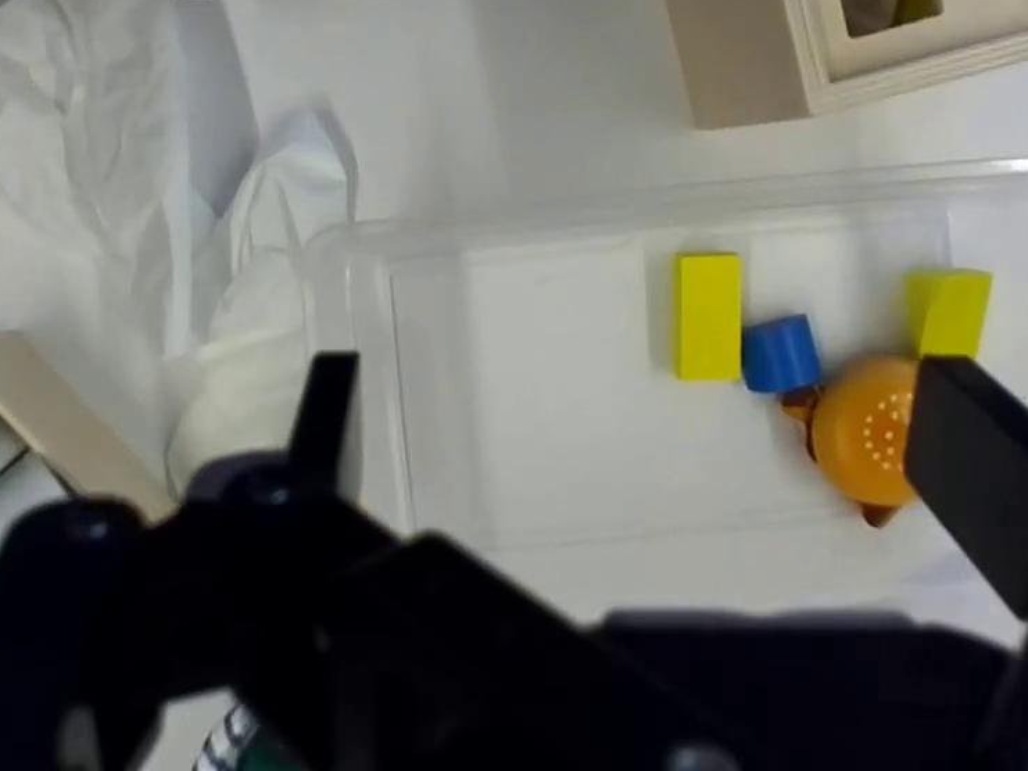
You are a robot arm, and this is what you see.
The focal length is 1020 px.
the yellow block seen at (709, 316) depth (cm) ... 48.1
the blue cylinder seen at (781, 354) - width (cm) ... 3.4
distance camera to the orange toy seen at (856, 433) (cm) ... 46.7
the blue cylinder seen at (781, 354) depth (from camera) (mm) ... 474
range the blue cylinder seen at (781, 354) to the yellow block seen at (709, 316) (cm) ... 3.7
